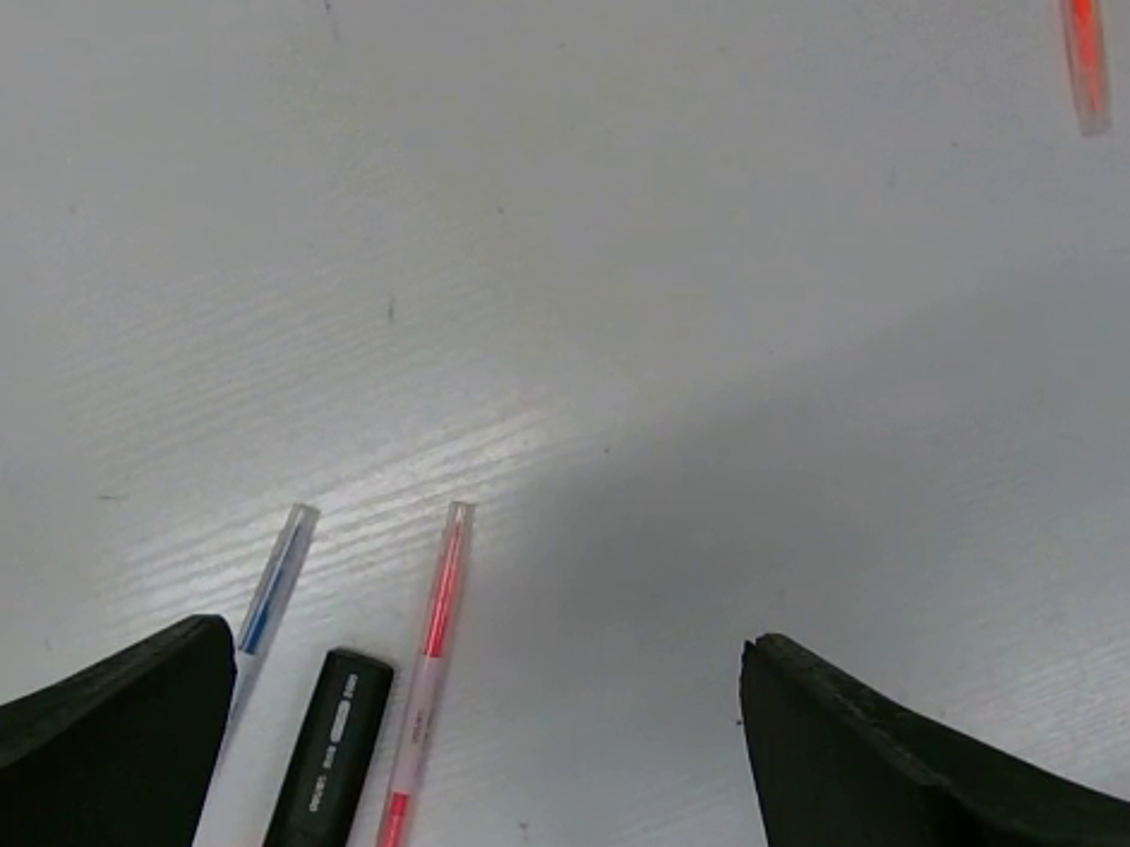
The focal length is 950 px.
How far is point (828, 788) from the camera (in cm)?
10.7
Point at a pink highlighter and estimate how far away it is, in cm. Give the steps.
Pixel: (313, 814)
Edge pixels: (282, 793), (352, 816)
Span in pixels = sqrt((352 - 282)^2 + (816 - 793)^2) = 74 px
True span ≈ 2.5 cm
Depth = focal length * true span / span in pixels = 950 * 2.5 / 74 = 32.1 cm
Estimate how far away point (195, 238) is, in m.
0.321
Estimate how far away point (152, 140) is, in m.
0.320
